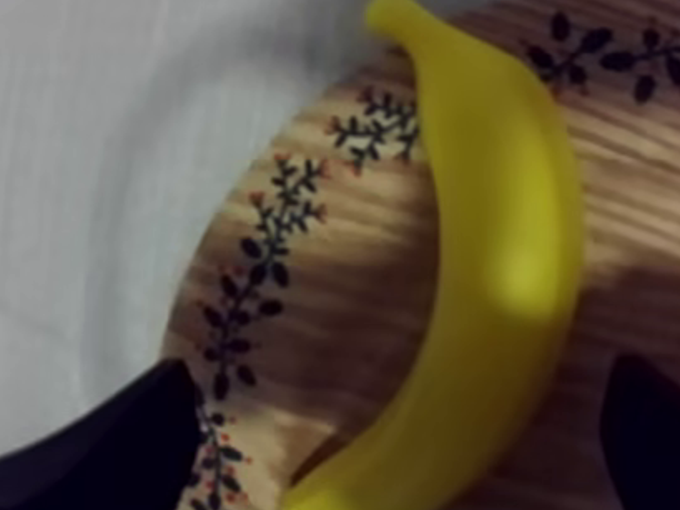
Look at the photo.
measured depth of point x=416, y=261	0.171 meters
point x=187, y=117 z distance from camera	0.199 meters
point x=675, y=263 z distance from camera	0.148 meters
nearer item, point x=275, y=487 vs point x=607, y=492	point x=607, y=492
